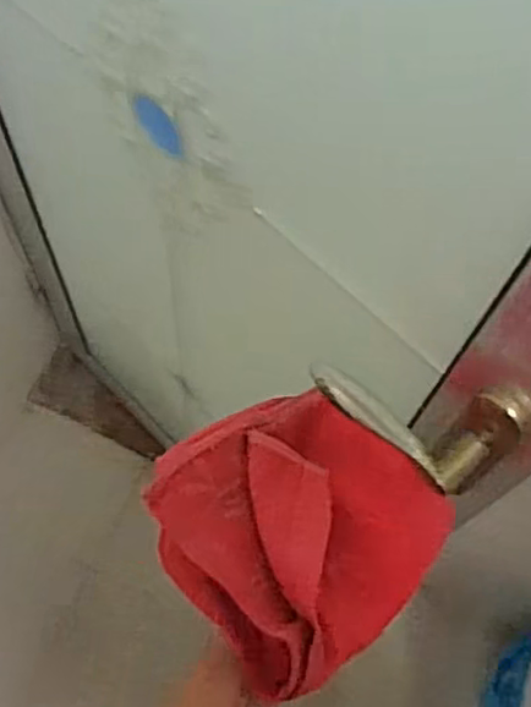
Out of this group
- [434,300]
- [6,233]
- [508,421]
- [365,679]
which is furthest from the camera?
[365,679]

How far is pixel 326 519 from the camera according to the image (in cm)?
51.3

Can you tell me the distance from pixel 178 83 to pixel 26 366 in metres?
0.995

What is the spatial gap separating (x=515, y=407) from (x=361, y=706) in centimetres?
104.2

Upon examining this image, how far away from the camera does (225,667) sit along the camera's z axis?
47.5 cm

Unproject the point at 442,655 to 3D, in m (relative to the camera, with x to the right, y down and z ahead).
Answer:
(0.295, 0.503, 1.387)

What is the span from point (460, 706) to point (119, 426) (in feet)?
2.522

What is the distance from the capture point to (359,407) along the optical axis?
0.516 m

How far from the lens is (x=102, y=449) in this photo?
1.565 meters

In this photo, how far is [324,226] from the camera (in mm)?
585

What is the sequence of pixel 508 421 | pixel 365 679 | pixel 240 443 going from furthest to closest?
pixel 365 679 > pixel 240 443 > pixel 508 421

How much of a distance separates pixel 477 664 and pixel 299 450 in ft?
3.295

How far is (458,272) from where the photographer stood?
1.947 ft

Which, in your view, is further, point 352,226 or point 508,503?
point 508,503

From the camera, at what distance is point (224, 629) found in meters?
0.484

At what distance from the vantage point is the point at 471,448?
503mm

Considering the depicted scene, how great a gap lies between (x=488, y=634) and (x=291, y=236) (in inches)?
41.44

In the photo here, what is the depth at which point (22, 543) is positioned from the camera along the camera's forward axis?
150.8cm

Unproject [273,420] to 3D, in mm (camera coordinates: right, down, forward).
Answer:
(5, 45, 554)

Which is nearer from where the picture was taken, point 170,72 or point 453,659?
point 170,72

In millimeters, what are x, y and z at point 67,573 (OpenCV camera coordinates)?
(-377, 418, 1559)

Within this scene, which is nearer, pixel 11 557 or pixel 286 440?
pixel 286 440

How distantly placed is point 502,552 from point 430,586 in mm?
136
